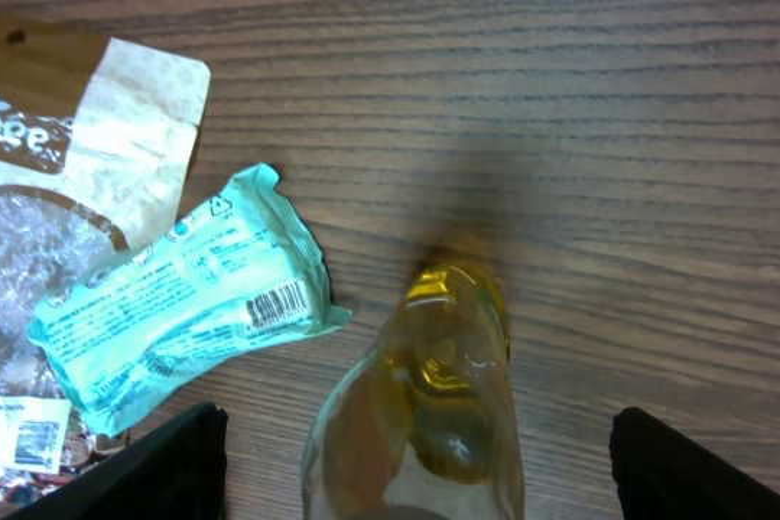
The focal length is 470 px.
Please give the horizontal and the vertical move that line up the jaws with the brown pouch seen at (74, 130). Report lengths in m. 0.149 m left / 0.039 m up.
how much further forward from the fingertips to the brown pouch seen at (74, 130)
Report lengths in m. 0.124 m.
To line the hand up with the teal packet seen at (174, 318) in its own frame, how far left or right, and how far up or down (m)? 0.107 m left / 0.032 m down.
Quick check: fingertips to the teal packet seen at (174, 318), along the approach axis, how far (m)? 0.093 m.
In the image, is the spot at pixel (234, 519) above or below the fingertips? Below.
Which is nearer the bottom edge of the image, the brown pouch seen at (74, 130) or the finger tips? The finger tips.
